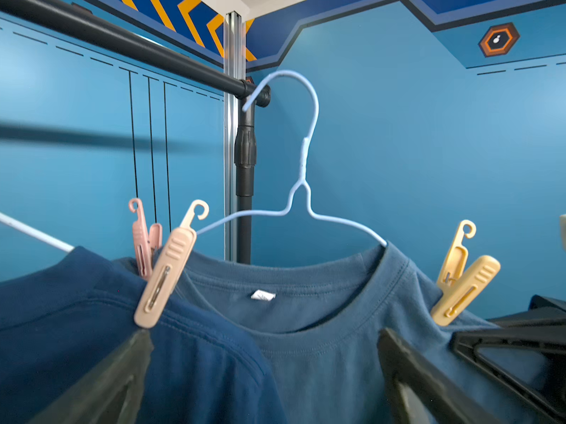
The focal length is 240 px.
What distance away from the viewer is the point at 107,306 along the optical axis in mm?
133

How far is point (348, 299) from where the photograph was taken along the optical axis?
7.99 inches

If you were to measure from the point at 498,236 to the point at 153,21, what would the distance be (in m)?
0.73

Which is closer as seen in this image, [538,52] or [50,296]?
[50,296]

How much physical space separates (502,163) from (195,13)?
0.67m

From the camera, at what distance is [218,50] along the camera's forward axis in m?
0.60

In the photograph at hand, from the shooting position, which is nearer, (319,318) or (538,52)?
(319,318)

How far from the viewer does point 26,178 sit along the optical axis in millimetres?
308

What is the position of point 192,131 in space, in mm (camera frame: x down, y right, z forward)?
(-181, -219, 553)

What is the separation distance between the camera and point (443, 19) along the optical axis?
1.421 ft

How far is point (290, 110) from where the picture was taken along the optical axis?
0.59 meters

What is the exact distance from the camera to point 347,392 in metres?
0.20

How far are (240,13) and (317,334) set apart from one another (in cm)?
71.1

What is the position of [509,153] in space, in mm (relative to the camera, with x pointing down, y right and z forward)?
(-90, 371, 420)

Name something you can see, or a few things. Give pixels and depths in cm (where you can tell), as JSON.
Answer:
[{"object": "pink clothespin", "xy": [142, 242]}, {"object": "beige-pink clothespin", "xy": [169, 271], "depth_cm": 13.4}]

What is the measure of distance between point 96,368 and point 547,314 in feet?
0.93

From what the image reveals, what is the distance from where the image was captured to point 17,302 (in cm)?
11.9

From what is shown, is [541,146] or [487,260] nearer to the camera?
[487,260]
